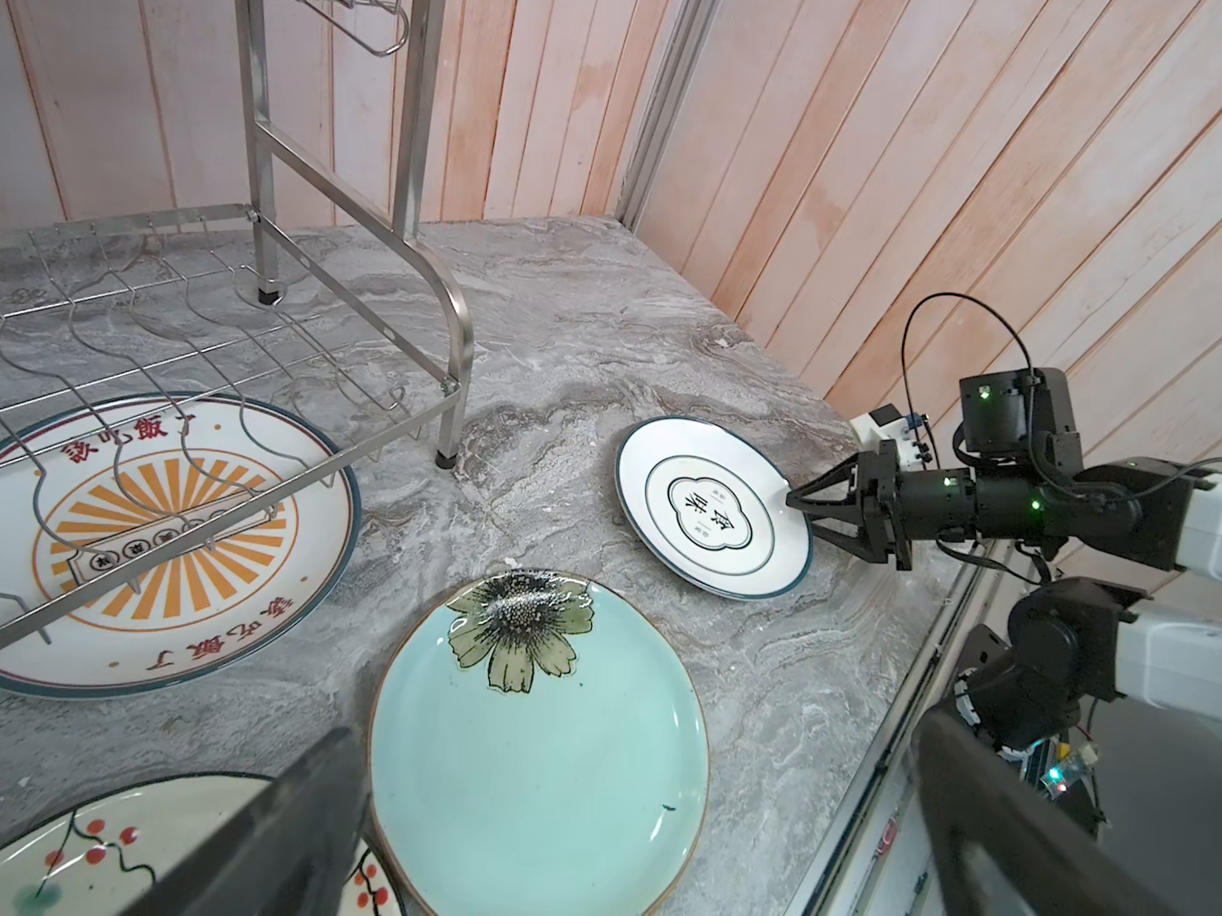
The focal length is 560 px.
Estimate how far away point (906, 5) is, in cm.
64.8
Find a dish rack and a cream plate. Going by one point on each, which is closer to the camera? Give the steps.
Dish rack: at (120, 268), depth ≈ 46.3 cm
Cream plate: at (700, 489), depth ≈ 53.3 cm
Compare the depths: 46.3 < 53.3
Answer: dish rack
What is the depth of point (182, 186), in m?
0.513
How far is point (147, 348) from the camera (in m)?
0.420
